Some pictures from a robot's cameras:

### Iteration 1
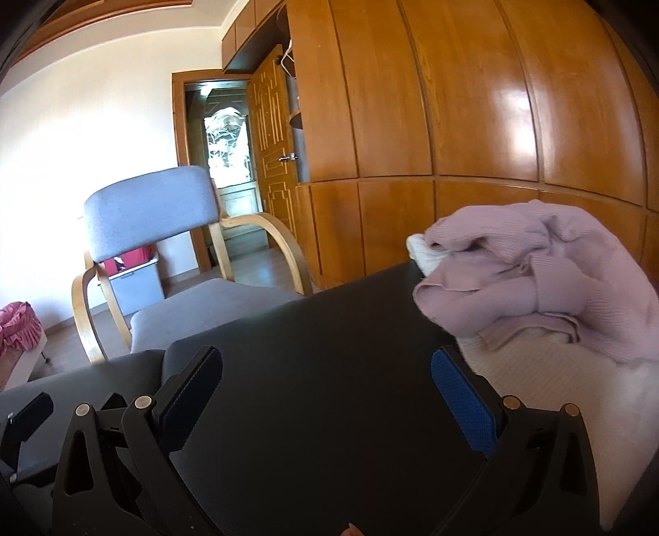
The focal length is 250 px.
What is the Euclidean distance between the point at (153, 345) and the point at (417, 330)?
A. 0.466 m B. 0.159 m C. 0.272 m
A

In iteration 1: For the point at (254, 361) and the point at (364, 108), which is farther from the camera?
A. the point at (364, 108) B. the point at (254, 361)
A


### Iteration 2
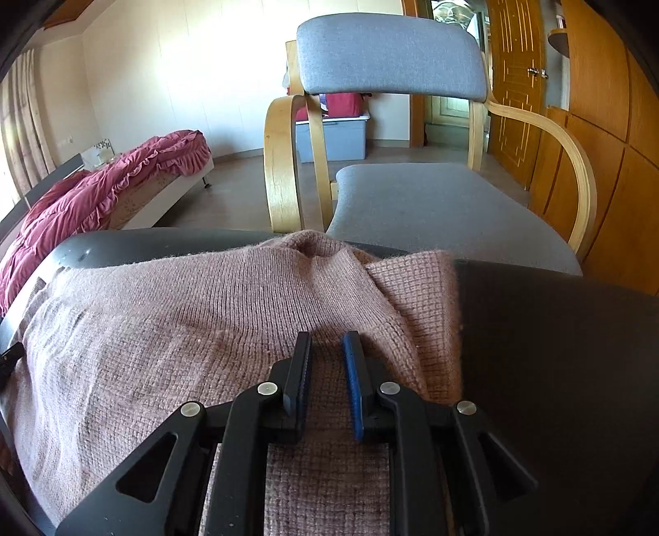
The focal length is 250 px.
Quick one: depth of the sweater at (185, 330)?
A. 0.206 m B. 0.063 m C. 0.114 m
C

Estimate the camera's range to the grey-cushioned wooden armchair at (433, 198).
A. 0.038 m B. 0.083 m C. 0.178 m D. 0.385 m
D

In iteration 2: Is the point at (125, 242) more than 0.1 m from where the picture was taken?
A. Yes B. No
A

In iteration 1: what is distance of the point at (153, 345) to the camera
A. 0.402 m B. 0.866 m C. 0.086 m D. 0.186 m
A

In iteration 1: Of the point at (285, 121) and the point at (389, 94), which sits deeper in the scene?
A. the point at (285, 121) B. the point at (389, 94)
A

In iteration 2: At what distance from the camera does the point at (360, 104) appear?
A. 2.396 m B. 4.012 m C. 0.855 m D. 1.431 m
D

